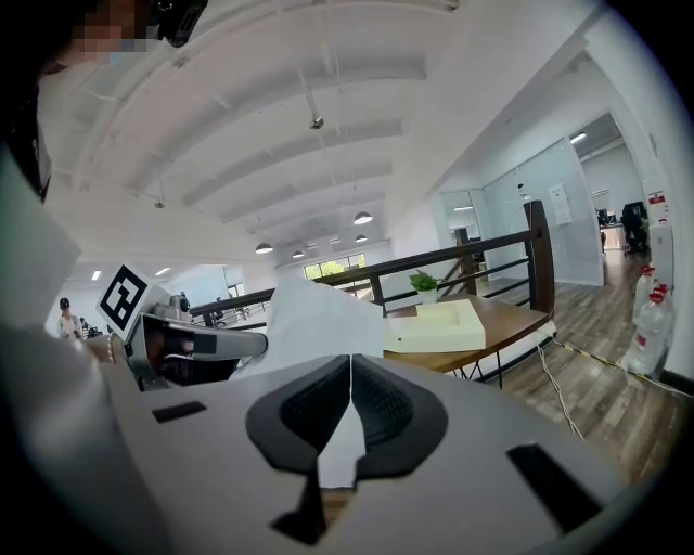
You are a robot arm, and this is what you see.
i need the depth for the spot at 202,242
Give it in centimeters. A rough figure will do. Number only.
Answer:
370
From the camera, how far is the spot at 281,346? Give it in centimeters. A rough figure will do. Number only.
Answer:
17
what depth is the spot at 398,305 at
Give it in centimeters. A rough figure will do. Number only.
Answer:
105
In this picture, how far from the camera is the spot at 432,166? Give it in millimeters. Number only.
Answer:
2355
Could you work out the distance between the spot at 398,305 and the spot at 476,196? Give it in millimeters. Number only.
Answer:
4210
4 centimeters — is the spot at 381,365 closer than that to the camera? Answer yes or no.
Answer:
No.
